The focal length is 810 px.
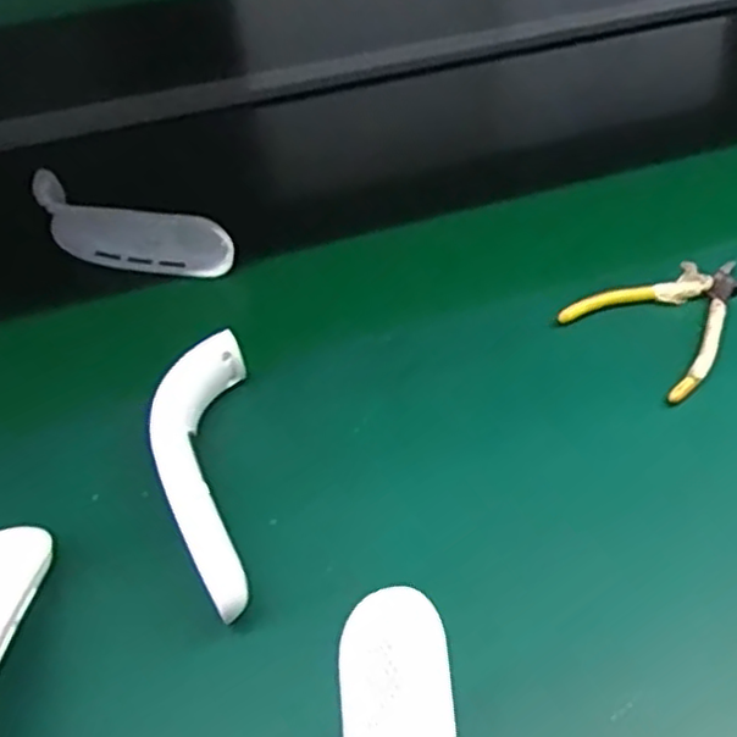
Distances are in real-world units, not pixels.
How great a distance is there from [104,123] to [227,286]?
0.35 metres

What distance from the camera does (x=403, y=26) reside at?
1.42 meters

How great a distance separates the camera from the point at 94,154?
3.121ft

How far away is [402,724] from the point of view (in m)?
0.29

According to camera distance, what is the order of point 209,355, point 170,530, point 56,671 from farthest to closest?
point 209,355 → point 170,530 → point 56,671

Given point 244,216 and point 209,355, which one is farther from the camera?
point 244,216

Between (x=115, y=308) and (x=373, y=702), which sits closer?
(x=373, y=702)

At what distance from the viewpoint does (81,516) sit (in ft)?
1.67

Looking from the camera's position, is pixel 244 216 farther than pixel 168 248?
Yes

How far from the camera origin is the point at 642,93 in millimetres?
1598

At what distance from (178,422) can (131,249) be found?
257 millimetres

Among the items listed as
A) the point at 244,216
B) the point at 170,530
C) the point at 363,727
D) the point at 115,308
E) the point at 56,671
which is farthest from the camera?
the point at 244,216

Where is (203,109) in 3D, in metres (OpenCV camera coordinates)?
(-0.180, -0.283, 0.949)

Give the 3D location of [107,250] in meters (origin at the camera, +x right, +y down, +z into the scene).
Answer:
(-0.214, -0.095, 0.709)

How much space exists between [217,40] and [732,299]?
988mm

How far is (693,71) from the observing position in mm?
1627

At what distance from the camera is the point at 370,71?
0.93 meters

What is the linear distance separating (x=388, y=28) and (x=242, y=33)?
25.3 centimetres

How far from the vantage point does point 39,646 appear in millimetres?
452

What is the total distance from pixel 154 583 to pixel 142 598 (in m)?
0.01

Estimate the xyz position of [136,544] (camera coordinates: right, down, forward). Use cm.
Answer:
(-13.8, 10.6, 49.1)

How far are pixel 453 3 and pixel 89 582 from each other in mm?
1242

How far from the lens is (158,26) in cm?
122.9
